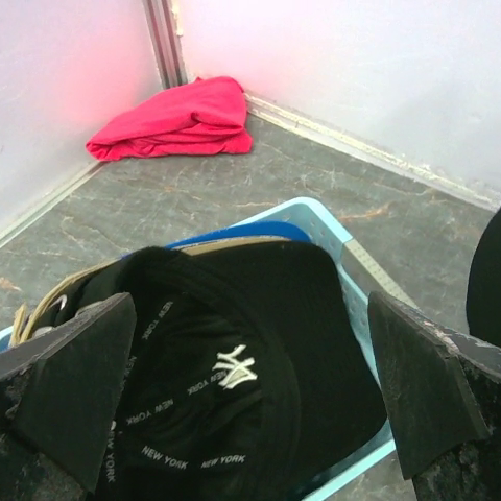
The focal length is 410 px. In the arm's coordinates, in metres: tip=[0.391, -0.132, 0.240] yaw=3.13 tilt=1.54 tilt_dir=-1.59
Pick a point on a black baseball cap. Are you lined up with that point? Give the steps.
Black baseball cap: pixel (251, 394)
Spot straight below the gripper: (249, 432)
Error right in the image ≈ 0.002 m
Error up in the image ≈ 0.030 m
Image right, in the arm's axes = (cos(yaw), sin(yaw)) = (cos(3.13), sin(3.13)) = (-1.000, 0.012)
Image up, in the arm's axes = (-sin(yaw), cos(yaw)) = (-0.012, -1.000)
Move = error right × image right + error up × image up = 0.002 × (-1.000, 0.012) + 0.030 × (-0.012, -1.000) = (-0.002, -0.030) m
New position = tip + move = (0.391, -0.132) + (-0.002, -0.030) = (0.389, -0.162) m
Length of the move = √((-0.002)² + (-0.030)²) = 0.030 m
Lined up (within 0.02 m)? 0.030 ≥ 0.02, so no
